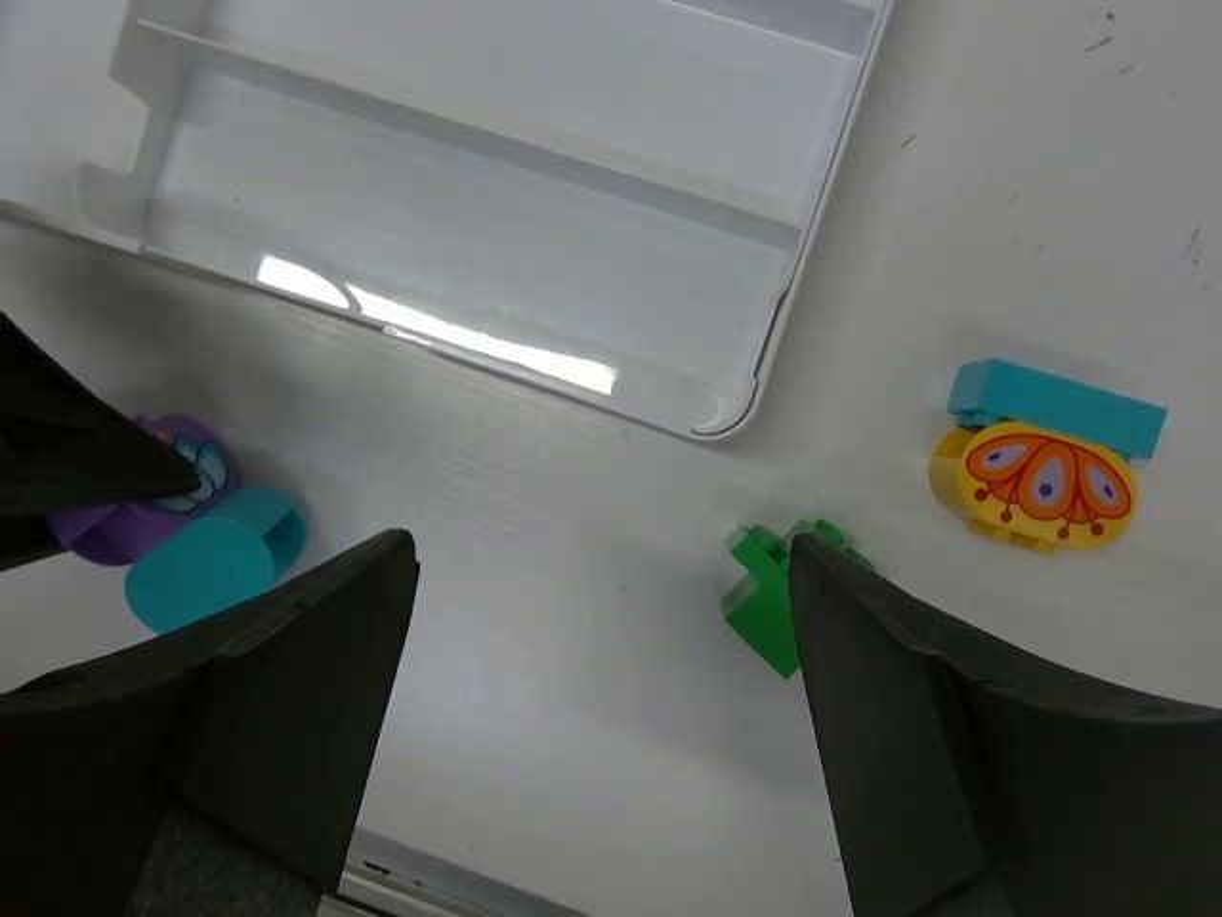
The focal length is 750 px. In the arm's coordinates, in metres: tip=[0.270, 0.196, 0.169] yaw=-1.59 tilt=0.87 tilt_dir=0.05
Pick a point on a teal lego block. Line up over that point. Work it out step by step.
Teal lego block: pixel (995, 390)
Where the gripper would land: (650, 500)
Offset right in the picture ≈ 0.124 m
Offset up in the picture ≈ 0.041 m
Picture right, in the arm's axes = (cos(yaw), sin(yaw)) = (cos(-1.59), sin(-1.59)) = (-0.019, -1.000)
Picture up, in the arm's axes = (-sin(yaw), cos(yaw)) = (1.000, -0.019)
Move = offset right × picture right + offset up × picture up = 0.124 × (-0.019, -1.000) + 0.041 × (1.000, -0.019) = (0.039, -0.125) m
Target = tip + move = (0.270, 0.196) + (0.039, -0.125) = (0.309, 0.071) m
Distance to move = √(0.039² + (-0.125)²) = 0.131 m
Lined up before the move (within 0.02 m)? 0.131 ≥ 0.02, so no
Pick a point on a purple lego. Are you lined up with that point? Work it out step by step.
Purple lego: pixel (111, 535)
Where the gripper would land: (650, 500)
Offset right in the picture ≈ -0.193 m
Offset up in the picture ≈ -0.011 m
Picture right, in the arm's axes = (cos(yaw), sin(yaw)) = (cos(-1.59), sin(-1.59)) = (-0.019, -1.000)
Picture up, in the arm's axes = (-sin(yaw), cos(yaw)) = (1.000, -0.019)
Move = offset right × picture right + offset up × picture up = -0.193 × (-0.019, -1.000) + (-0.011) × (1.000, -0.019) = (-0.007, 0.193) m
Target = tip + move = (0.270, 0.196) + (-0.007, 0.193) = (0.263, 0.389) m
Distance to move = √((-0.007)² + 0.193²) = 0.193 m
Lined up (within 0.02 m)? 0.193 ≥ 0.02, so no
